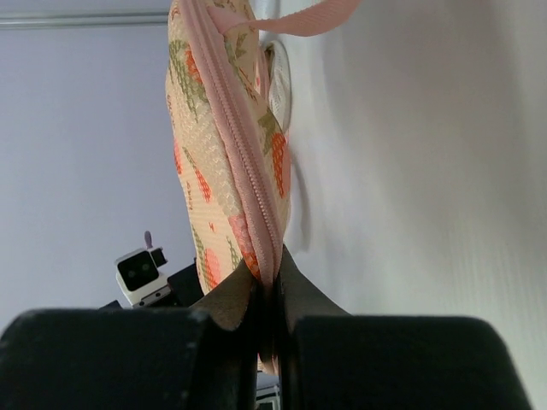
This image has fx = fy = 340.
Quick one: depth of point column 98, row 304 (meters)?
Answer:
0.842 m
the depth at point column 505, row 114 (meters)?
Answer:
0.162 m
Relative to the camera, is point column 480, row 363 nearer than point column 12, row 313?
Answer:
Yes
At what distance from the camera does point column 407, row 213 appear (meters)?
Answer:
0.258 m
